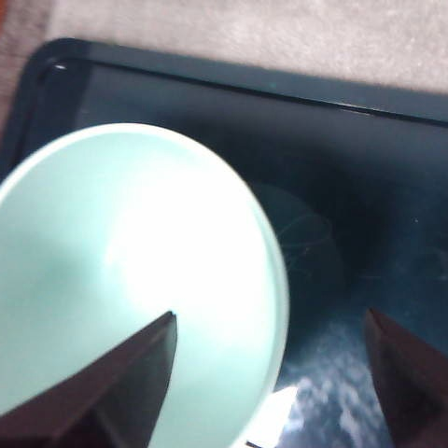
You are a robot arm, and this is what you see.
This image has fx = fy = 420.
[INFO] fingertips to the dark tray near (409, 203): 0.078m
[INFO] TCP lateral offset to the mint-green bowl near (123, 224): left by 0.065m
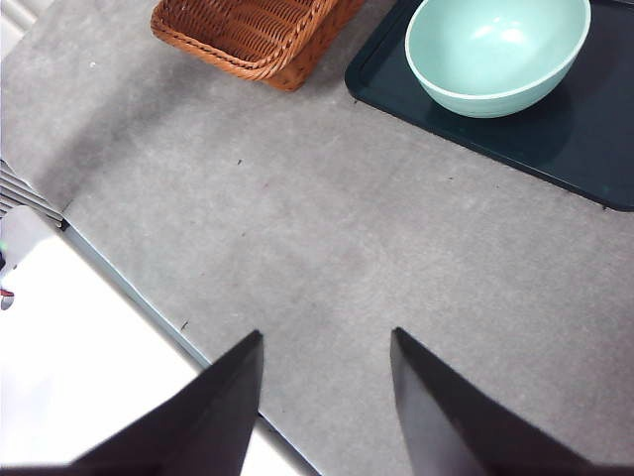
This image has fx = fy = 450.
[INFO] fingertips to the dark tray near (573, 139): 0.282m
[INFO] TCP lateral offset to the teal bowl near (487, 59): right by 0.133m
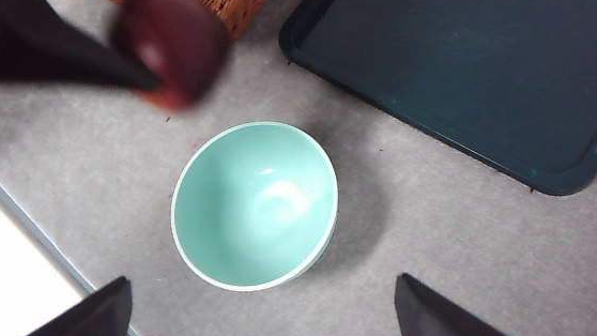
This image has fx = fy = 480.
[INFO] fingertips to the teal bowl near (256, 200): 0.261m
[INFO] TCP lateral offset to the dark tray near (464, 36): right by 0.156m
